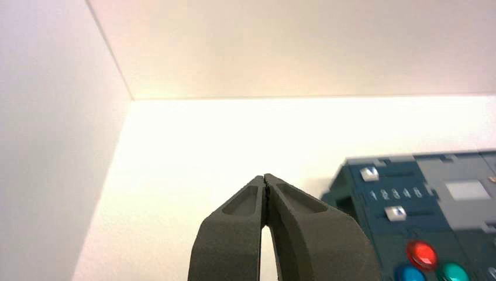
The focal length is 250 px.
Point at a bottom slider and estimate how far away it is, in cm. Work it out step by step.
Position in the image: (395, 212)
Endpoints: (386, 214), (405, 212)
Apparent span = sqrt((405 - 386)^2 + (214 - 212)^2) = 19 px
Real span: about 2.2 cm
Depth = focal length * real span / apparent span = 250 * 2.2 / 19 = 28.9 cm
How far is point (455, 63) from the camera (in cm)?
50.1
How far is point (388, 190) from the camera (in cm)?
34.1
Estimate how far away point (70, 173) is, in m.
0.376
